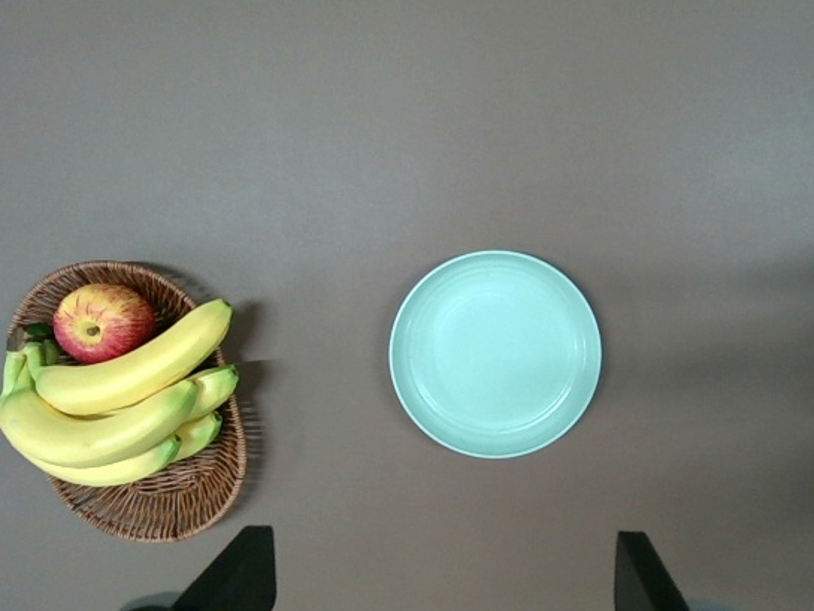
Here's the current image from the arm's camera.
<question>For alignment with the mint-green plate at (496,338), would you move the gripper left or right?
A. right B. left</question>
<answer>A</answer>
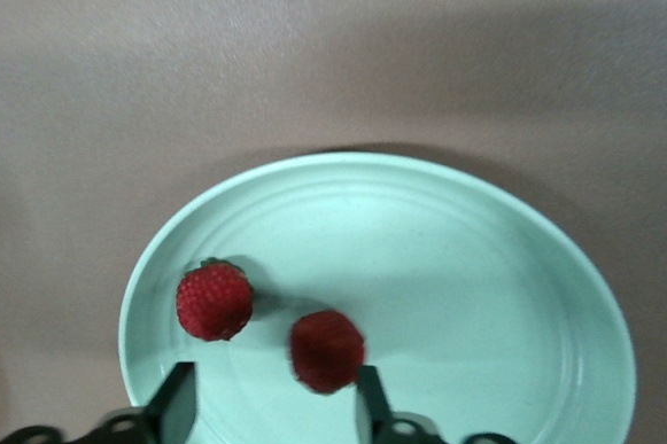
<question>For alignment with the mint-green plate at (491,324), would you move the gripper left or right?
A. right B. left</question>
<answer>A</answer>
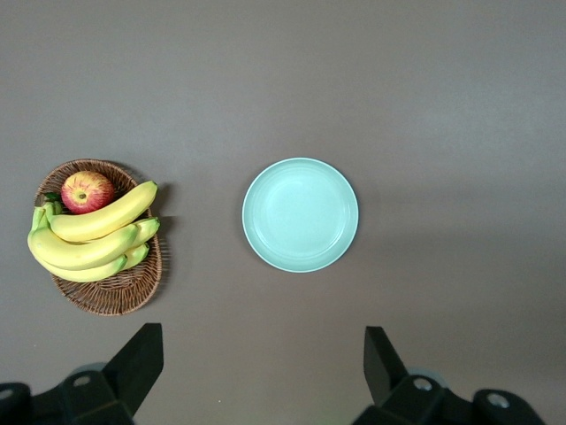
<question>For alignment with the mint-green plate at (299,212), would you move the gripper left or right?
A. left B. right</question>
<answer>B</answer>
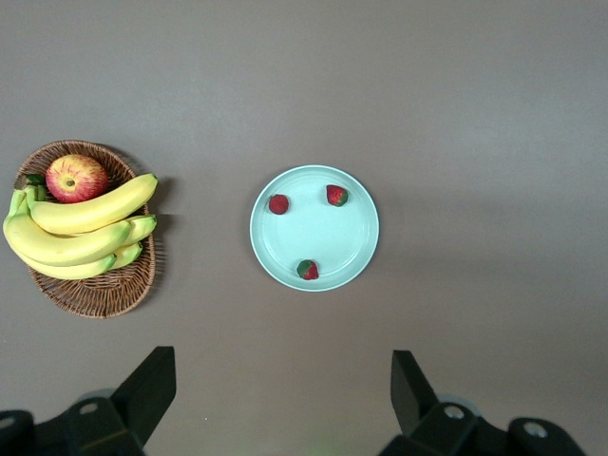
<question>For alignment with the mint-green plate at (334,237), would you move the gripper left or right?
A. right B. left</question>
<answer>A</answer>
